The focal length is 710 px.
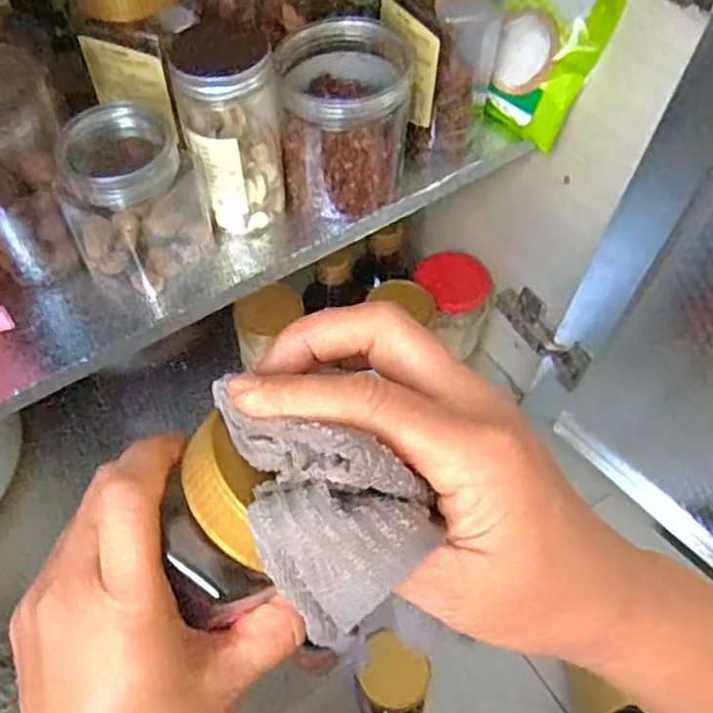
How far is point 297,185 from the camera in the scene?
0.483 meters

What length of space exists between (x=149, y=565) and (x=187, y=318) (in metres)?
0.256

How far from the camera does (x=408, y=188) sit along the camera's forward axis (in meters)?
0.540

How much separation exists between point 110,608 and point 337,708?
0.586 metres

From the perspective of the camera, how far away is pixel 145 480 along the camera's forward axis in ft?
0.720

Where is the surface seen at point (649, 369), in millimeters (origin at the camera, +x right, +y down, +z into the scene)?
(356, 17, 904)

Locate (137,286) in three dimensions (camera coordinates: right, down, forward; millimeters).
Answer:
(-142, -45, 448)

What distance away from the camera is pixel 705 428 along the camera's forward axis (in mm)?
891

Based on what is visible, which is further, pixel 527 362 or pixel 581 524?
pixel 527 362

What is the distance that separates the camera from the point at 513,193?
624 mm

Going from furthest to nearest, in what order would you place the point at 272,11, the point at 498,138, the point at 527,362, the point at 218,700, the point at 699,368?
the point at 699,368 > the point at 527,362 > the point at 498,138 > the point at 272,11 > the point at 218,700

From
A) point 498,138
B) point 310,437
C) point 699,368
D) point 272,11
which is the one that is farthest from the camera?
point 699,368

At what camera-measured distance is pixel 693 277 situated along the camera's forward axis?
2.769 feet

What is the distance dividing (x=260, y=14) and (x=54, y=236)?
0.202 metres

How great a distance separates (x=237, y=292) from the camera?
1.509 feet

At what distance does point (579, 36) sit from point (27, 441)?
0.597 meters

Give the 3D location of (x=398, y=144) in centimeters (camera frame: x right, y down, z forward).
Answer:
(2.6, -13.7, 46.9)

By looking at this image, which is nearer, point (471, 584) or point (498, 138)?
point (471, 584)

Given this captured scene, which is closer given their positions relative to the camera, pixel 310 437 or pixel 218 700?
pixel 310 437

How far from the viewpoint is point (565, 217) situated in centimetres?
59.4

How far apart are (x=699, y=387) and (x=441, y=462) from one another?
0.773 meters

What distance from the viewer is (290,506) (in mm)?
197

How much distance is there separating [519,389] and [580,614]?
566 mm
